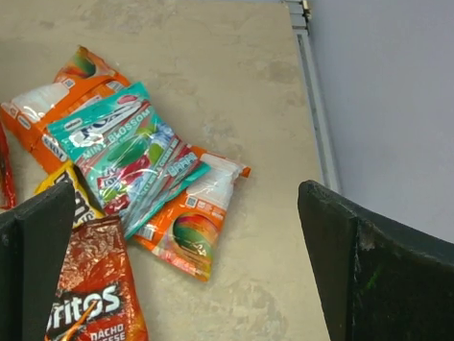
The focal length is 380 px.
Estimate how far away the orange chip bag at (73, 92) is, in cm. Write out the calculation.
Actual size: about 16.0 cm
Edges: (21, 143), (105, 63)
Size in the image = sqrt((105 - 21)^2 + (143 - 63)^2) = 116 px
Distance from the camera = focal length * actual size / size in the image = 380 * 16.0 / 116 = 52.4 cm
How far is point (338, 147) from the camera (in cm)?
55.5
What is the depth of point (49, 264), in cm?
12.2
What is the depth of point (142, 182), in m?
0.443
